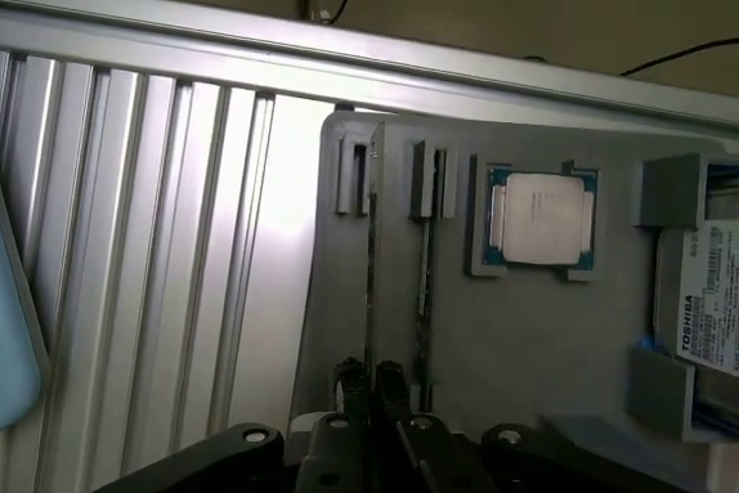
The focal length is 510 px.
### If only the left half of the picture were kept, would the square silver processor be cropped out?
yes

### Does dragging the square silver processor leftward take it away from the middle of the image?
no

